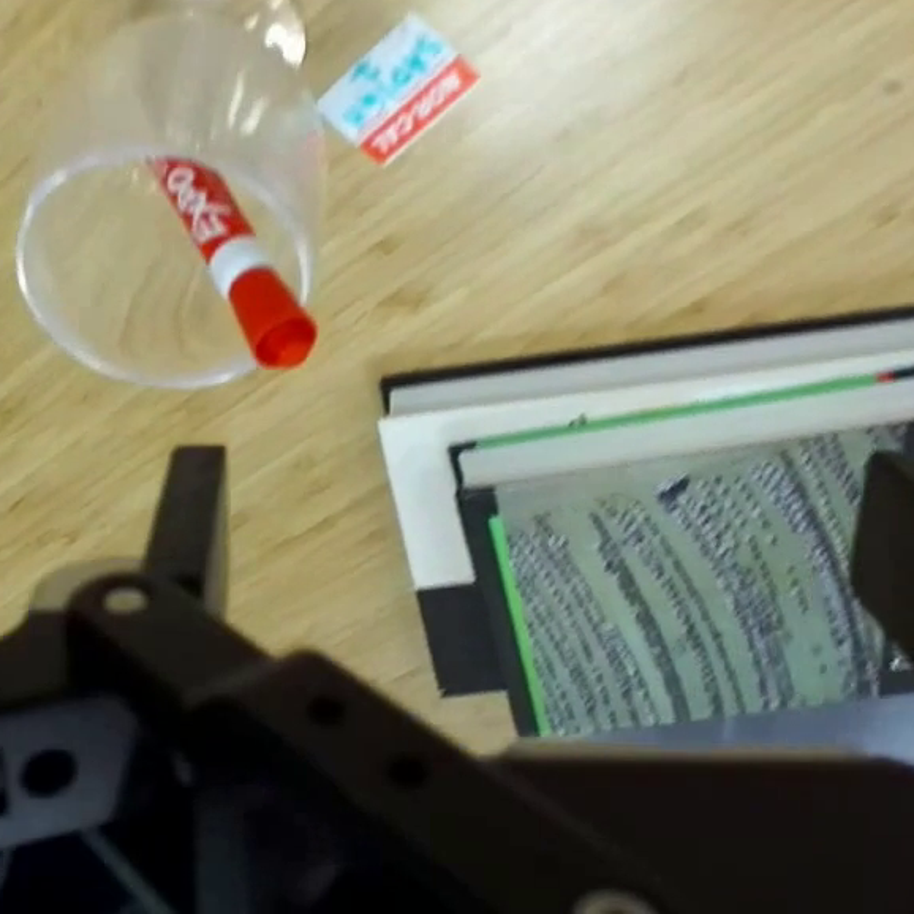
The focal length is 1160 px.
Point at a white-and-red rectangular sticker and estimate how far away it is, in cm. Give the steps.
Location: (413, 78)
Opposite edges: (347, 140), (447, 41)
Size in pixels = √((447 − 347)² + (140 − 41)²) = 141 px
Physical size ≈ 5.3 cm
Distance from the camera = focal length × physical size ÷ size in pixels = 1160 × 5.3 ÷ 141 = 43.6 cm
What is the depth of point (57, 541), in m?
0.606
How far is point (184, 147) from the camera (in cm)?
28.9
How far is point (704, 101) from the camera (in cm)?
43.4
